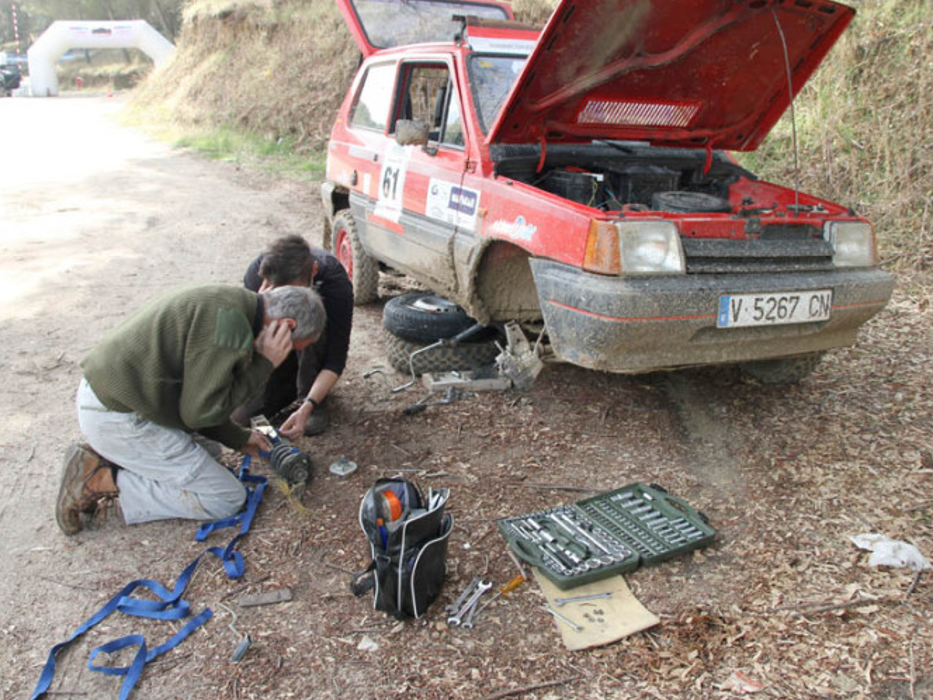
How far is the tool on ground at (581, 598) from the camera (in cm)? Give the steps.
Edges: (551, 603), (611, 595)
True span ~ 20.4 cm
Apparent span = sqrt((611 - 551)**2 + (603 - 595)**2) = 61 px
Focal length ~ 770 px
Depth = focal length * true span / apparent span = 770 * 20.4 / 61 = 257.5 cm
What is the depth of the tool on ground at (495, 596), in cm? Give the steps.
Edges: (462, 625), (522, 575)
True span ~ 26.9 cm
Apparent span = sqrt((522 - 462)**2 + (625 - 575)**2) = 78 px
Depth = focal length * true span / apparent span = 770 * 26.9 / 78 = 265.6 cm
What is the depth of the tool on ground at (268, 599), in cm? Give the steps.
Edges: (238, 603), (292, 594)
True span ~ 18.6 cm
Apparent span = sqrt((292 - 238)**2 + (603 - 594)**2) = 55 px
Depth = focal length * true span / apparent span = 770 * 18.6 / 55 = 260.4 cm
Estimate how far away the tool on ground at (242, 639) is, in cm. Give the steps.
Edges: (224, 603), (237, 663)
True span ~ 19.0 cm
Apparent span = sqrt((237 - 224)**2 + (663 - 603)**2) = 61 px
Depth = focal length * true span / apparent span = 770 * 19.0 / 61 = 239.8 cm
